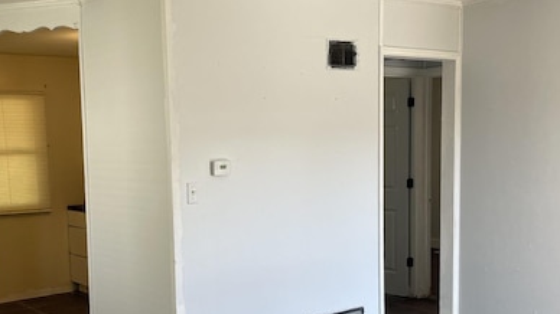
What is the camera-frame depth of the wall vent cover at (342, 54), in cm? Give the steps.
Edges: (327, 54), (357, 54)
Actual size across the view ≈ 18.4 cm
Size in pixels = 357 - 327 = 30 px
Focal length ≈ 680 px
Distance = focal length × actual size / size in pixels = 680 × 18.4 / 30 = 417.1 cm
